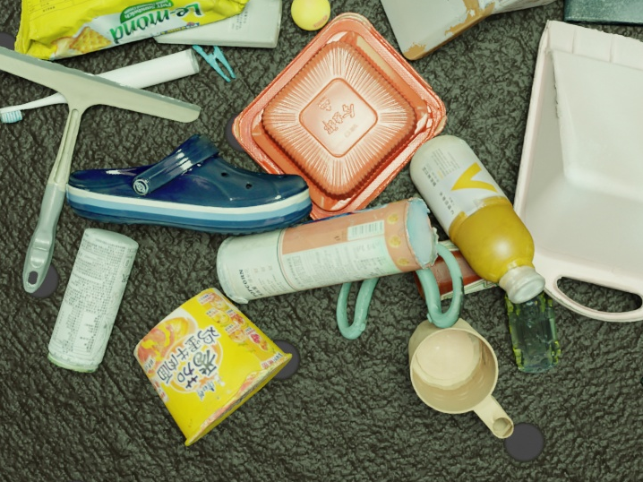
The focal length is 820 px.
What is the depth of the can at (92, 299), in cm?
87.5
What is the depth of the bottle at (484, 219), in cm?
79.9
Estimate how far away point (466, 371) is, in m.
0.79
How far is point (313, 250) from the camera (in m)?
0.77
